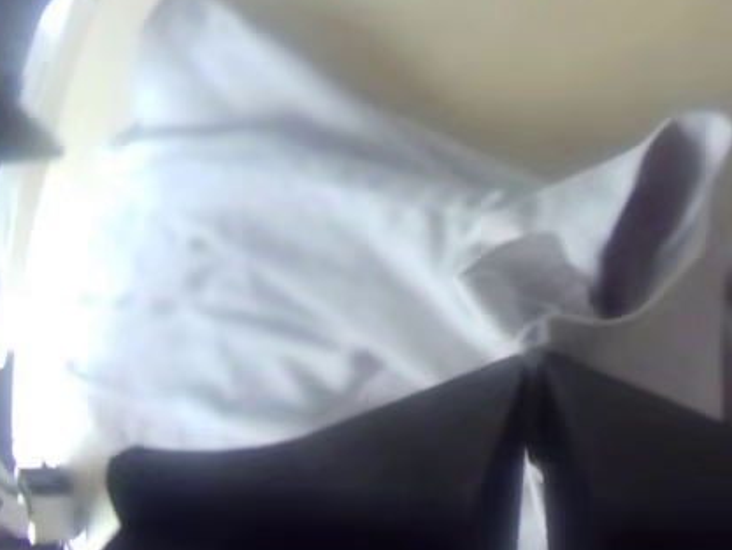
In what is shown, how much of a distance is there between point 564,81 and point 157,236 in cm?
33.2

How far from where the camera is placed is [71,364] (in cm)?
57.4

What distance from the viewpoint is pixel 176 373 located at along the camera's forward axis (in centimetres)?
41.3

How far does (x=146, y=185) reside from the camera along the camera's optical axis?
1.525ft

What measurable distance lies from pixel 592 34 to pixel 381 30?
0.125 metres

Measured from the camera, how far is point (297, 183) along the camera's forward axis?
0.323 m

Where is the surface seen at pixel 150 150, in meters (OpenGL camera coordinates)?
(-0.177, 0.092, -0.455)

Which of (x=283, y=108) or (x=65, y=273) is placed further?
(x=65, y=273)

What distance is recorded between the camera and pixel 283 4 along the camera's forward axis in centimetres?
37.8

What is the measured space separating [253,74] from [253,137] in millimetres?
50

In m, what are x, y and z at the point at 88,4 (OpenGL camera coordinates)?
(-0.412, 0.348, -0.720)

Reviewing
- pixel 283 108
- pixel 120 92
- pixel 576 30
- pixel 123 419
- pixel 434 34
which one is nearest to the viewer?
pixel 576 30

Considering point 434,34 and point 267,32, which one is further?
point 267,32

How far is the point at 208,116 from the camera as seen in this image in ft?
1.300

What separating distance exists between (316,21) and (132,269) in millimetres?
255

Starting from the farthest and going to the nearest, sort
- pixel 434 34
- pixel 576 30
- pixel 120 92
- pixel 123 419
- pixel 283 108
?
pixel 120 92 → pixel 123 419 → pixel 283 108 → pixel 434 34 → pixel 576 30

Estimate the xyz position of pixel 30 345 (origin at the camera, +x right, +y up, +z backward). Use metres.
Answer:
(-0.447, -0.099, -0.698)

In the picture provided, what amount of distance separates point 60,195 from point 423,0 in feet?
1.764

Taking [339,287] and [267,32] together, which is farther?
[267,32]

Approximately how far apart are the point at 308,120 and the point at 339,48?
0.045 meters

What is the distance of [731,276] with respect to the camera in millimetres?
180

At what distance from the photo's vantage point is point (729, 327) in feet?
0.582

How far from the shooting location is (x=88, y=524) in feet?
1.790
